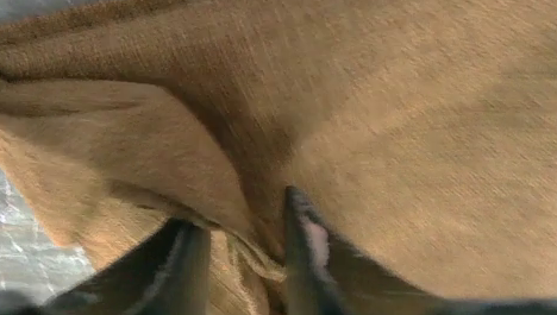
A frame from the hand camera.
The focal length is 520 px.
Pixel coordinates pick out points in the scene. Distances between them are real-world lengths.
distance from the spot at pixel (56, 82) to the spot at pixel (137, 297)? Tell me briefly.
It's about 72 mm.

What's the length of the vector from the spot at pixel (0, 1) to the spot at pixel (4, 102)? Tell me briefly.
Somewhere around 24 mm.

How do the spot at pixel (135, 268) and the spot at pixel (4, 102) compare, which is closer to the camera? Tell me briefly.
The spot at pixel (135, 268) sits closer.

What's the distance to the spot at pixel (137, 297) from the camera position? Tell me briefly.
75 mm or so.

